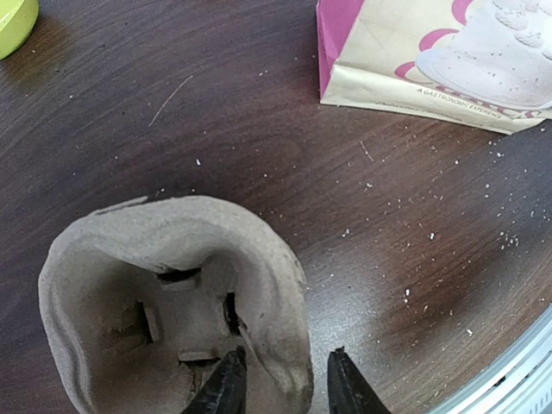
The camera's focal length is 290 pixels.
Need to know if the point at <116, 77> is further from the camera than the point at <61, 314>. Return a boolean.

true

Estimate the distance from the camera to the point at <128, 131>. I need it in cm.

20.8 cm

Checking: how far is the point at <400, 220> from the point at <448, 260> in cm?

5.9 cm

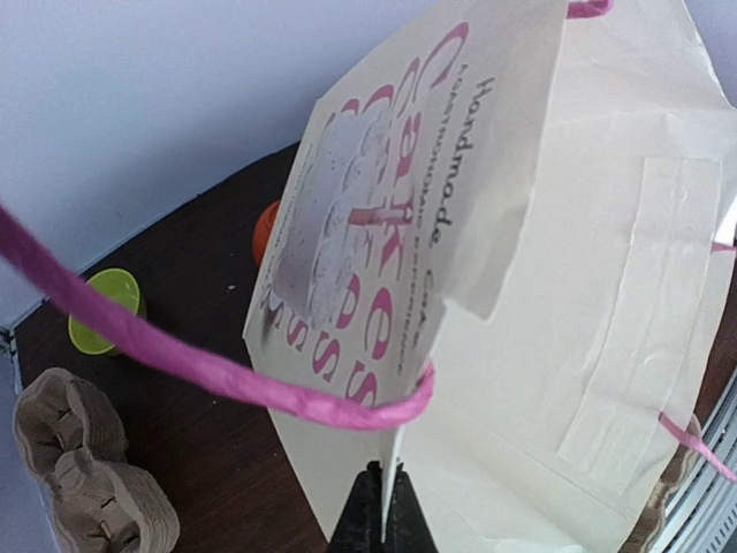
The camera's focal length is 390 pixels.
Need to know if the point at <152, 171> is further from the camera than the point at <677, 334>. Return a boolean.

true

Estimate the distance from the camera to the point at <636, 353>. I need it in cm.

24.0 cm

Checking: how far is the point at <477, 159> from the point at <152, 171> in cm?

52.7 cm

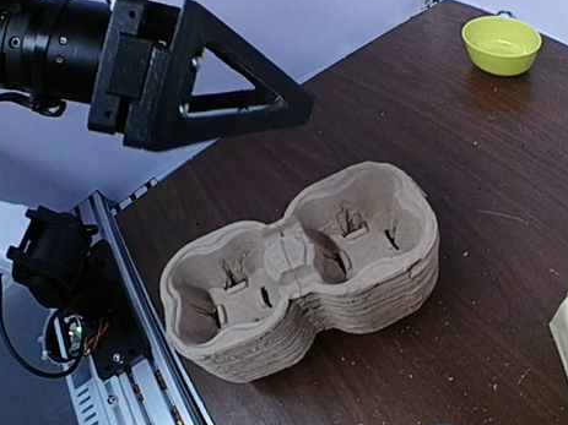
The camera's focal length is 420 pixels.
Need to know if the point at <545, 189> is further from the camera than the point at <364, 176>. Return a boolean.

true

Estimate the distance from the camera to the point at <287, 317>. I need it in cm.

27.7 cm

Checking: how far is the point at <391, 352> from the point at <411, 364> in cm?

2.1 cm

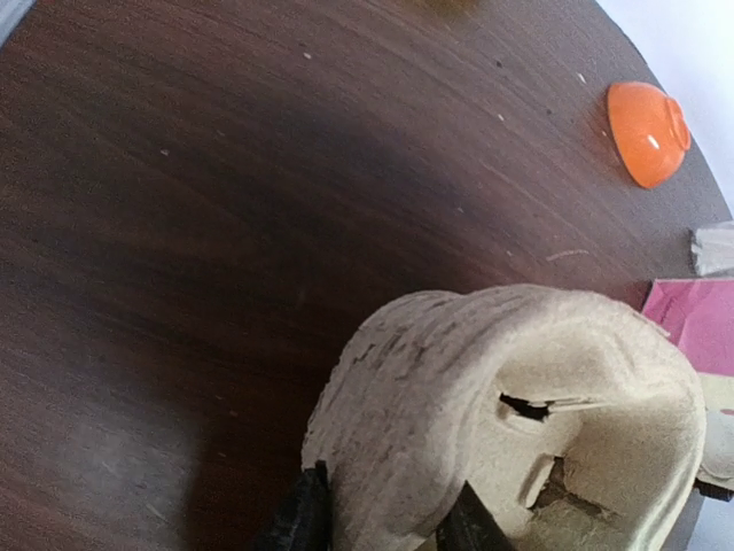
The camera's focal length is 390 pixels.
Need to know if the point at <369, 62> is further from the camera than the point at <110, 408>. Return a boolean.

true

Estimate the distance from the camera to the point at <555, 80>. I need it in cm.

26.2 cm

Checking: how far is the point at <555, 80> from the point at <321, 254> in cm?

24.6 cm

